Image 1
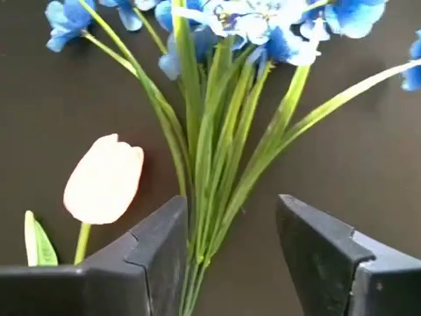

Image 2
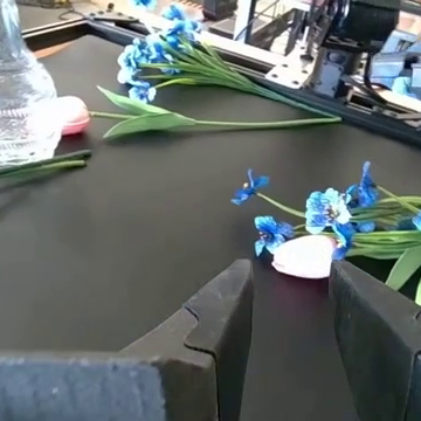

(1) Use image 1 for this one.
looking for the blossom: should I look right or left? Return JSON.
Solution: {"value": "left"}
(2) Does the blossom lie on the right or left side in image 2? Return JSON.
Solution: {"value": "right"}
